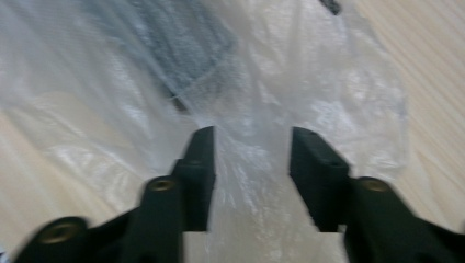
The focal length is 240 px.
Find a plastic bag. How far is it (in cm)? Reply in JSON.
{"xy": [270, 66], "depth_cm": 18.1}
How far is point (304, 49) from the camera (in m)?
0.19
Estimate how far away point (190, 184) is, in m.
0.07
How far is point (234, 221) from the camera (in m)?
0.17
